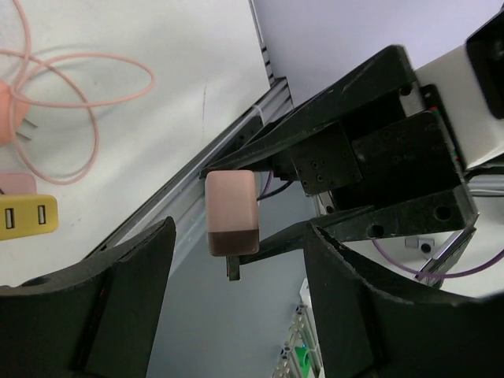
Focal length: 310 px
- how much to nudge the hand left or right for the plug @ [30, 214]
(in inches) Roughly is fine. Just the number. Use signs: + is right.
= -5
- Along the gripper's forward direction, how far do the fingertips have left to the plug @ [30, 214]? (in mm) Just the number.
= 28
